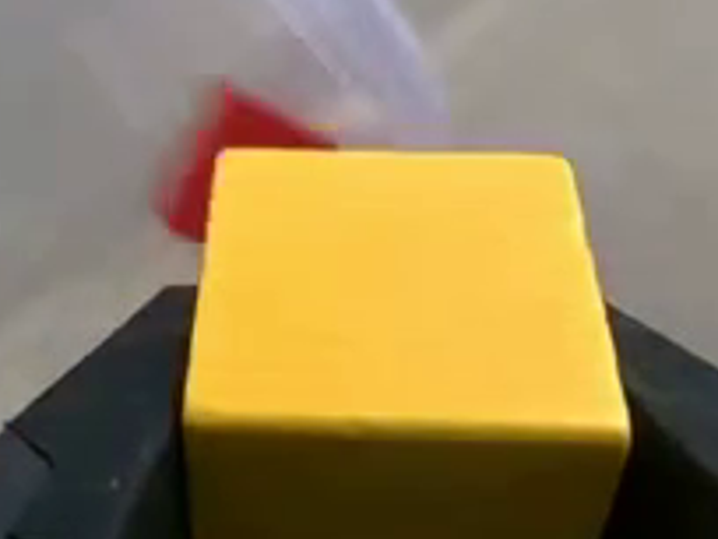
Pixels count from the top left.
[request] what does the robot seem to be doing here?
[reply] picking up or moving a yellow block
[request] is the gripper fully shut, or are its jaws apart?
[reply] jaws apart, around the block
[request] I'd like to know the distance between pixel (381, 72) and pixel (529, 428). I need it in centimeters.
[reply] 17.0 cm.
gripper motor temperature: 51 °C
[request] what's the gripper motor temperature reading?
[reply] 51 °C
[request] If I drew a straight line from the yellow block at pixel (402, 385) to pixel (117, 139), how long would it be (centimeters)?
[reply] 17.8 cm.
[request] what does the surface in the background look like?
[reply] plain, blurry and greyish
